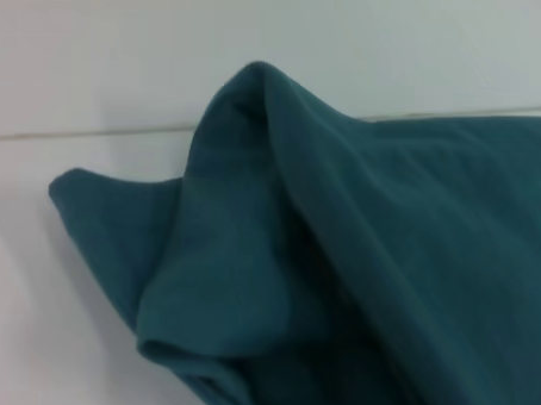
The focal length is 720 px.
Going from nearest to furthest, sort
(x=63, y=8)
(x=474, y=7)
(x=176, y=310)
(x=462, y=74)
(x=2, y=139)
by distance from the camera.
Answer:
(x=176, y=310) < (x=2, y=139) < (x=63, y=8) < (x=462, y=74) < (x=474, y=7)

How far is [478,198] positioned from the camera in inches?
12.29

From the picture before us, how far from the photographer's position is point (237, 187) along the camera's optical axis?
282 millimetres

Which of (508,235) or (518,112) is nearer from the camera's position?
(508,235)

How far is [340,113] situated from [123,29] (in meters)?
0.107

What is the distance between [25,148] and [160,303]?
0.089 m

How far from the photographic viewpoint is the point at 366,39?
385 mm

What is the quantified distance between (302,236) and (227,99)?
0.068 metres

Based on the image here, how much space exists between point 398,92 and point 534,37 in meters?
0.122

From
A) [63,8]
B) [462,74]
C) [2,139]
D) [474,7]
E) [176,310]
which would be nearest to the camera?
[176,310]

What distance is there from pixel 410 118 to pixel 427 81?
0.115 feet

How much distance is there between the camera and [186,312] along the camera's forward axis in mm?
238

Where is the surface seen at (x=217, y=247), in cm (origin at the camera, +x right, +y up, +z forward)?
(-1.9, -1.6, 26.0)

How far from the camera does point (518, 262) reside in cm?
29.7

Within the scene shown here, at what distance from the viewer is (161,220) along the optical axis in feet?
0.881

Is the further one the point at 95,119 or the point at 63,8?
the point at 63,8

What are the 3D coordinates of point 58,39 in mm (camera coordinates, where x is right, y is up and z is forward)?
(-93, 71, 326)

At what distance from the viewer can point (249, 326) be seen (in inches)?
9.66

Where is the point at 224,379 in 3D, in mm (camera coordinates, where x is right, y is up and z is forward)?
(-15, -57, 231)

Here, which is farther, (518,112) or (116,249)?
(518,112)

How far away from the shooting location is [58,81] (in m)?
0.309

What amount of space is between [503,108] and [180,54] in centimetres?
16.5

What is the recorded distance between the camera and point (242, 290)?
0.252 metres
